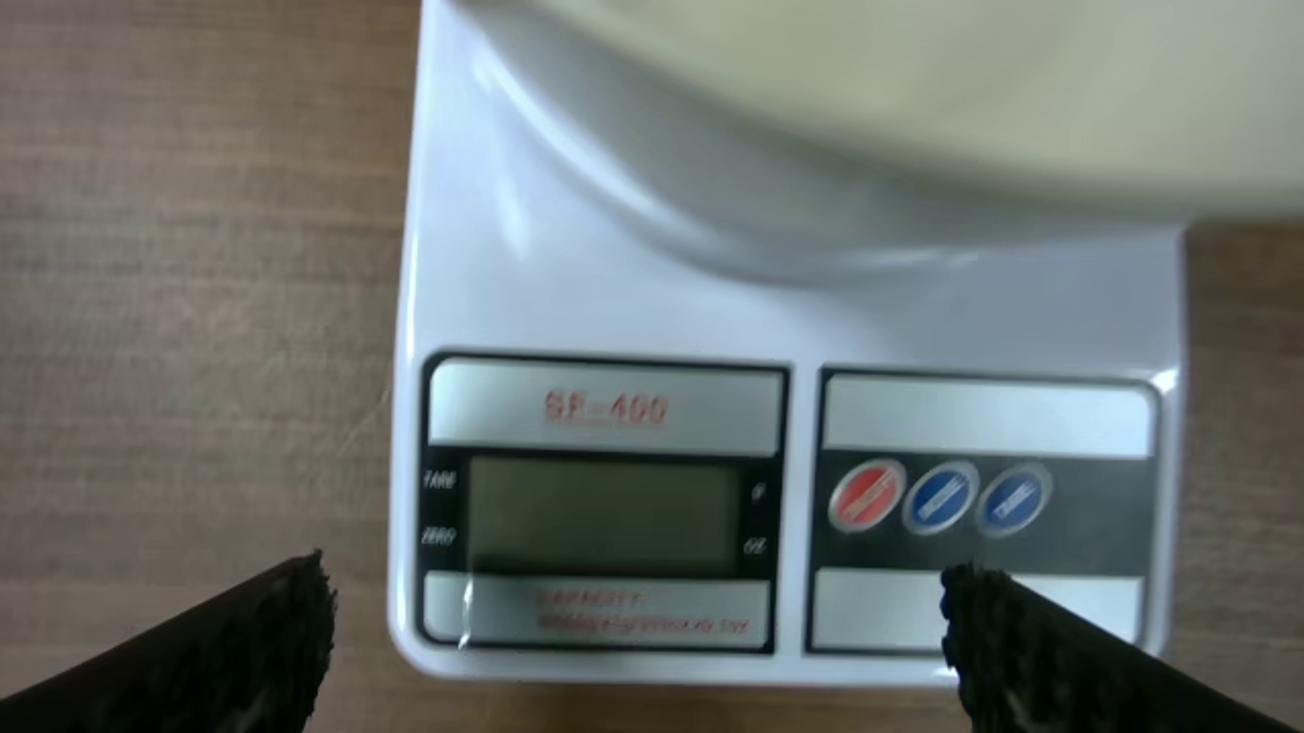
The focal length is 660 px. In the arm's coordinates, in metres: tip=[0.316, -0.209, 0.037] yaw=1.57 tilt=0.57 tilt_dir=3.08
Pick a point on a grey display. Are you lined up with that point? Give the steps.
Grey display: pixel (602, 516)
Where the gripper would land: (641, 565)
Gap right in the picture: about -0.007 m
Gap up in the picture: about 0.009 m
Picture right, in the arm's axes = (cos(yaw), sin(yaw)) = (cos(1.57), sin(1.57)) = (0.001, 1.000)
Picture up, in the arm's axes = (-sin(yaw), cos(yaw)) = (-1.000, 0.001)
Move = gap right * picture right + gap up * picture up = -0.007 * (0.001, 1.000) + 0.009 * (-1.000, 0.001) = (-0.009, -0.007) m
Goal = tip + move = (0.316, -0.209) + (-0.009, -0.007) = (0.307, -0.216) m
Length of the move = sqrt((-0.009)^2 + (-0.007)^2) = 0.011 m
Lined up (within 0.02 m)? 0.011 < 0.02, so yes
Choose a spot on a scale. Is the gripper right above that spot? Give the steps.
Scale: pixel (610, 265)
Where the gripper would land: (641, 565)
Gap right in the picture: about -0.007 m
Gap up in the picture: about 0.056 m
Picture right, in the arm's axes = (cos(yaw), sin(yaw)) = (cos(1.57), sin(1.57)) = (0.001, 1.000)
Picture up, in the arm's axes = (-sin(yaw), cos(yaw)) = (-1.000, 0.001)
Move = gap right * picture right + gap up * picture up = -0.007 * (0.001, 1.000) + 0.056 * (-1.000, 0.001) = (-0.056, -0.007) m
Goal = tip + move = (0.316, -0.209) + (-0.056, -0.007) = (0.260, -0.216) m
Length of the move = sqrt((-0.056)^2 + (-0.007)^2) = 0.056 m
Lined up (within 0.02 m)? 0.056 >= 0.02, so no
